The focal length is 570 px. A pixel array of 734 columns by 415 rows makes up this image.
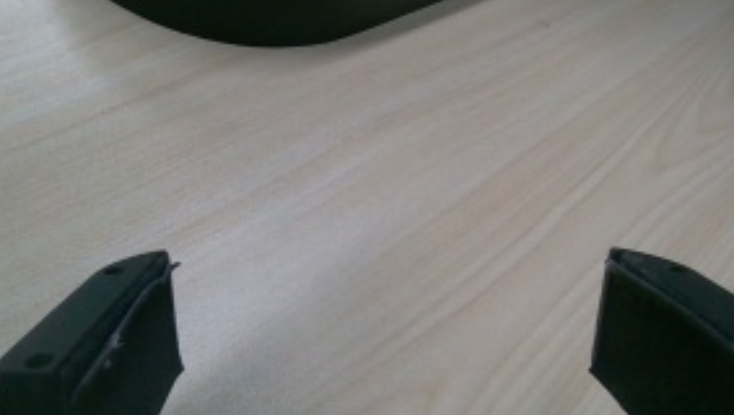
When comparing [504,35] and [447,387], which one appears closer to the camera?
[447,387]

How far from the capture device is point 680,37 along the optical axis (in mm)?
295

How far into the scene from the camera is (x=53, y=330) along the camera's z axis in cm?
6.9

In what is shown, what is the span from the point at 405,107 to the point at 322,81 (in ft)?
0.102

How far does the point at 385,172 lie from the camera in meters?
0.186

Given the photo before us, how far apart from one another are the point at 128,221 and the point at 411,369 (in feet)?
0.281

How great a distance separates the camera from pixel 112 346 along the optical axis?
72 mm

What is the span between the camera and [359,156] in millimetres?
186

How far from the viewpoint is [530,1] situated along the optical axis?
0.270 metres

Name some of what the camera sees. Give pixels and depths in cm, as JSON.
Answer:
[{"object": "wooden table", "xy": [367, 169], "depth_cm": 18.4}]

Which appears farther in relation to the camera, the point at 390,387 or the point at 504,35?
the point at 504,35

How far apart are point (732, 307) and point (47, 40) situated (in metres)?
0.187

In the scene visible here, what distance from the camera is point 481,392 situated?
0.152 m

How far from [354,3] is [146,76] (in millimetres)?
76

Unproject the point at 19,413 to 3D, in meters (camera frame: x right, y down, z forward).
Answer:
(-0.040, 0.024, 0.060)

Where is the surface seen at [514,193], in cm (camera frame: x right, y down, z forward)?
(5.1, -0.5, 19.9)

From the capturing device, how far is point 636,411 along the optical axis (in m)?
0.087
